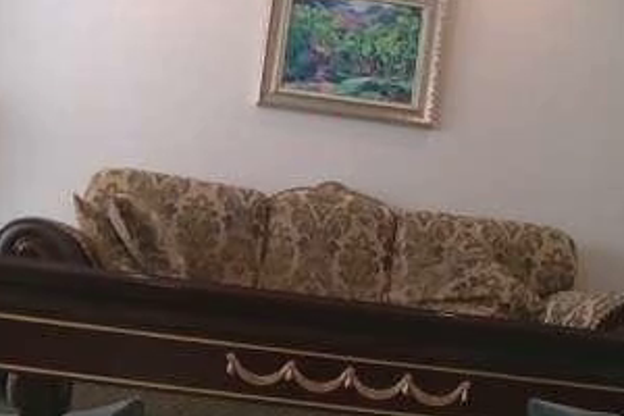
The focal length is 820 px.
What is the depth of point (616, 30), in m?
3.793
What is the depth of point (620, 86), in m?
3.768
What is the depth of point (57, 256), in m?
2.605
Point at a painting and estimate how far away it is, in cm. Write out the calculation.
Pixel: (352, 44)
Edges: (269, 35), (440, 58)
Apparent size = √((440 − 269)² + (58 − 35)²) = 173 px
Real size ≈ 78.6 cm
Depth = focal length × real size / apparent size = 820 × 78.6 / 173 = 372.6 cm
